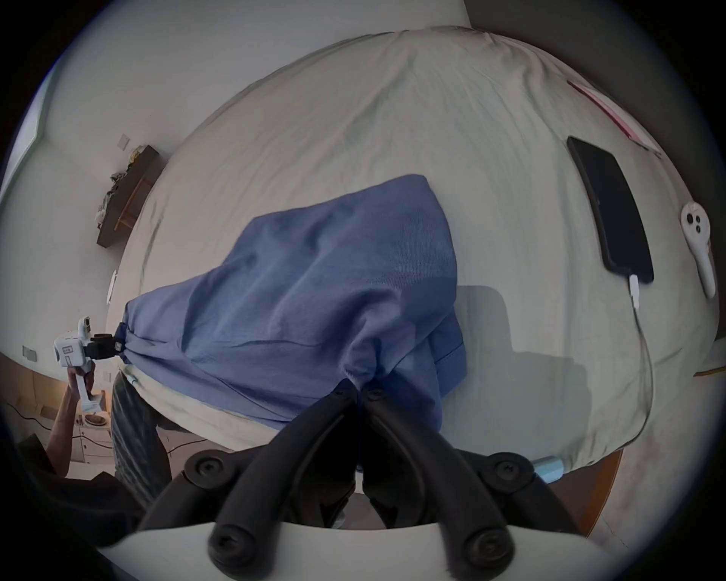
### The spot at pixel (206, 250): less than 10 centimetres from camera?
No.

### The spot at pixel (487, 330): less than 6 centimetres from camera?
No.

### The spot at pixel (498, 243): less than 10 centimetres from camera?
No.

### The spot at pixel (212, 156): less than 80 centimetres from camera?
Yes.

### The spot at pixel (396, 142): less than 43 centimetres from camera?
Yes.

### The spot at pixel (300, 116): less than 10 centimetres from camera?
No.

